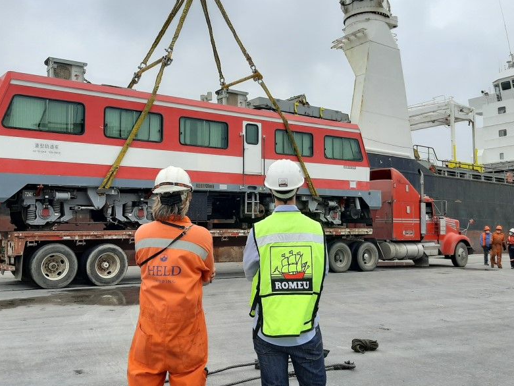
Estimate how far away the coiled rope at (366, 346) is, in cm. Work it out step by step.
Endpoints: (351, 345), (378, 346)
True size ≈ 29.9 cm
Apparent size = √((378 − 351)² + (346 − 345)²) = 27 px
Focal length ≈ 500 px
Distance from the camera = focal length × true size ÷ apparent size = 500 × 29.9 ÷ 27 = 553.7 cm
